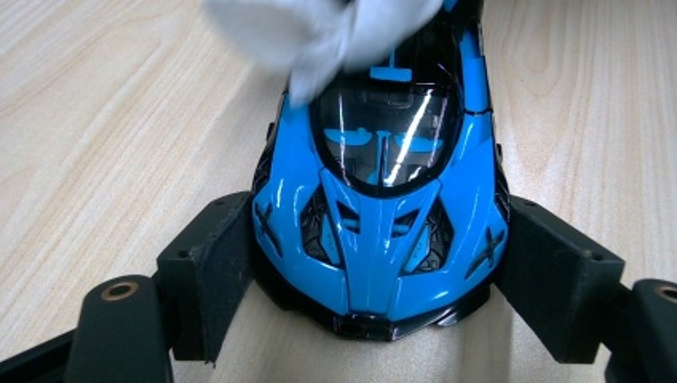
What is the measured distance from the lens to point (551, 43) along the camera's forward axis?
0.151 metres

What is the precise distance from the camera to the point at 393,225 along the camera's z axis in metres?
0.078

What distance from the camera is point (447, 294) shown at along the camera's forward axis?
7.5 centimetres

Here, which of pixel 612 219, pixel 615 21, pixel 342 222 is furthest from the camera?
pixel 615 21

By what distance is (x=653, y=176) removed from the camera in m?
0.119

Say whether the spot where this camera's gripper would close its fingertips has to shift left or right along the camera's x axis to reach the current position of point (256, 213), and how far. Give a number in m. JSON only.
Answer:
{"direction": "left", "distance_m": 0.029}

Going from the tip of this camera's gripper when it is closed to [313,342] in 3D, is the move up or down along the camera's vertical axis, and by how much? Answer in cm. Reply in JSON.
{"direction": "down", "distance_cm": 3.4}

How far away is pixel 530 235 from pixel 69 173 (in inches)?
5.67

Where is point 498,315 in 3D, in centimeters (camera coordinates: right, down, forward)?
(4.5, 3.5, 9.7)

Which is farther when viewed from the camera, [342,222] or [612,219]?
[612,219]

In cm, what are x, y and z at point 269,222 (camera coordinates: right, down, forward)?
(-1.6, 0.7, 8.0)

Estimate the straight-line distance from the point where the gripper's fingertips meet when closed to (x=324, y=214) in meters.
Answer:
0.036

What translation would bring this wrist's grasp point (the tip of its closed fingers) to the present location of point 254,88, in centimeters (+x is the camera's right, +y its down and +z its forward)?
(-4.3, -4.9, 2.6)

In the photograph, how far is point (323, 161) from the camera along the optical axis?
8.3 cm

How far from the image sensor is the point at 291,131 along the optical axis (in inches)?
3.43

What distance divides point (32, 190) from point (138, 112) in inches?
1.71

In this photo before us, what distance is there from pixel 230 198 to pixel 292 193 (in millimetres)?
16

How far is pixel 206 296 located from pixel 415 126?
6.0cm

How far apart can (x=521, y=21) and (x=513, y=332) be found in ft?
0.455

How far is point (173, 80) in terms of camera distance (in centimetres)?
14.2

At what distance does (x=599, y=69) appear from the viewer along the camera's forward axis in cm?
14.4

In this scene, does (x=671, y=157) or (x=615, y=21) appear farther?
(x=615, y=21)

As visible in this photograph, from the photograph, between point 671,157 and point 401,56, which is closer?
point 401,56

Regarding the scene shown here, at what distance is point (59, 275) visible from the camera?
0.103 metres

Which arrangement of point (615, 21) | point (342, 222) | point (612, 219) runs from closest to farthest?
1. point (342, 222)
2. point (612, 219)
3. point (615, 21)

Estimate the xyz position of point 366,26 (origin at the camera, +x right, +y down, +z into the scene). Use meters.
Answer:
(0.006, -0.038, 0.079)

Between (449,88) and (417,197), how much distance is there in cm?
3.2
